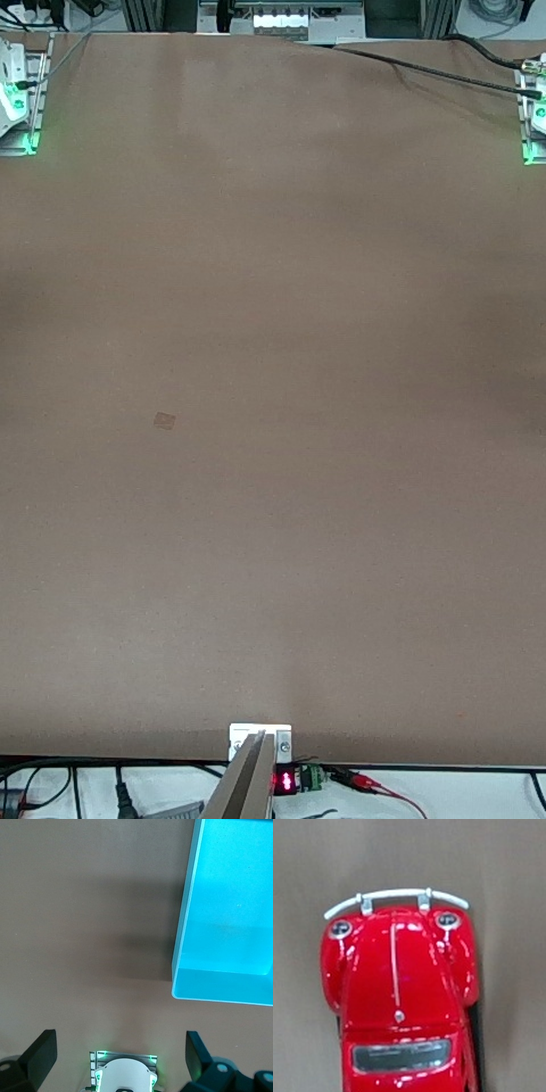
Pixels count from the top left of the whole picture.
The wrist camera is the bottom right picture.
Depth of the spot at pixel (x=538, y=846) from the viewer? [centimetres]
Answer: Depth: 16.4 cm.
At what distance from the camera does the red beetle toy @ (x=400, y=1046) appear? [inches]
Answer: Close to 5.7 in.
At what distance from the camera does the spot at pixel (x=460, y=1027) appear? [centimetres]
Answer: Somewhere near 14.8 cm.
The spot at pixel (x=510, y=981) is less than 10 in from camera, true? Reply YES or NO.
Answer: YES.
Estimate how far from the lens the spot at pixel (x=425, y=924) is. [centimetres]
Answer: It's 14.9 cm away.
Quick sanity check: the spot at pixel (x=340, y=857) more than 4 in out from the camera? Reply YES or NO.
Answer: YES.
